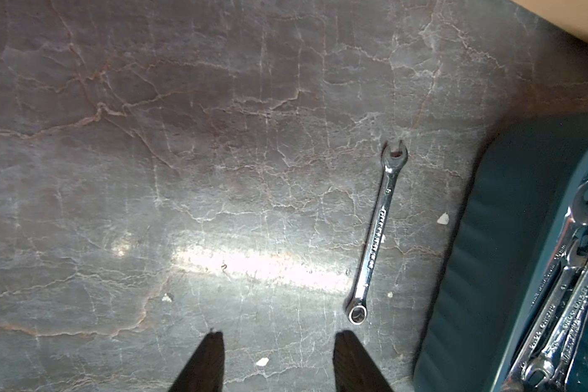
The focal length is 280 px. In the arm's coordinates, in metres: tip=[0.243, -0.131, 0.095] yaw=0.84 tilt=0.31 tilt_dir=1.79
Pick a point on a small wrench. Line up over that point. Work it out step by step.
Small wrench: at (581, 211)
Where the gripper would land: (255, 239)
Error right in the image ≈ 0.247 m
Error up in the image ≈ 0.005 m
Image right, in the arm's axes = (cos(yaw), sin(yaw)) = (cos(0.84), sin(0.84)) = (0.667, 0.745)
Image up, in the arm's axes = (-sin(yaw), cos(yaw)) = (-0.745, 0.667)
Move = error right × image right + error up × image up = 0.247 × (0.667, 0.745) + 0.005 × (-0.745, 0.667) = (0.161, 0.187) m
Target = tip + move = (0.243, -0.131) + (0.161, 0.187) = (0.404, 0.056) m
Distance to move = √(0.161² + 0.187²) = 0.247 m
Lined up to begin with (within 0.02 m)? 0.247 ≥ 0.02, so no
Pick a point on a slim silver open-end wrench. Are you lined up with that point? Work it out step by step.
Slim silver open-end wrench: at (576, 261)
Where the gripper would land: (255, 239)
Error right in the image ≈ 0.254 m
Error up in the image ≈ -0.034 m
Image right, in the arm's axes = (cos(yaw), sin(yaw)) = (cos(0.84), sin(0.84)) = (0.667, 0.745)
Image up, in the arm's axes = (-sin(yaw), cos(yaw)) = (-0.745, 0.667)
Move = error right × image right + error up × image up = 0.254 × (0.667, 0.745) + (-0.034) × (-0.745, 0.667) = (0.195, 0.167) m
Target = tip + move = (0.243, -0.131) + (0.195, 0.167) = (0.438, 0.036) m
Distance to move = √(0.195² + 0.167²) = 0.257 m
Lined up (within 0.02 m)? 0.257 ≥ 0.02, so no
